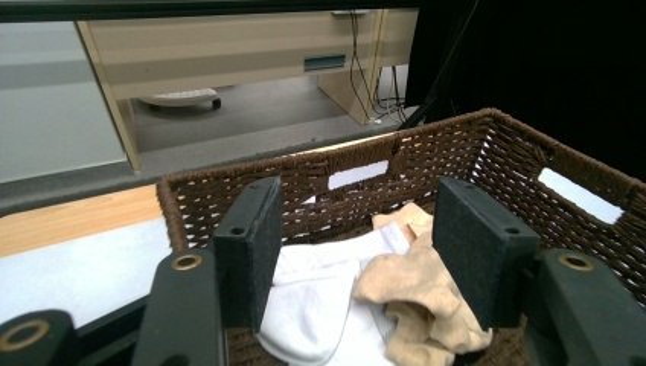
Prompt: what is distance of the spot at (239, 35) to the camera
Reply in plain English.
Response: 4.4 ft, roughly.

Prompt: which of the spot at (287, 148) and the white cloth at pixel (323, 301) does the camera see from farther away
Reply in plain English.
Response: That's the spot at (287, 148).

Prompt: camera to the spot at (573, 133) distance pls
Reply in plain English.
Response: The spot at (573, 133) sits about 3.9 ft away.

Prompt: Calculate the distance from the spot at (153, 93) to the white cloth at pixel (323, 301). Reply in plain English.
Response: Approximately 4.3 ft.

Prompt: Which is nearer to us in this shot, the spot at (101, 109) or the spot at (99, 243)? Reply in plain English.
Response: I'd say the spot at (99, 243).

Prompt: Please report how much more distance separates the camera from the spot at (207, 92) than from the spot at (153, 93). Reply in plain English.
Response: The spot at (207, 92) is farther by 1.7 ft.

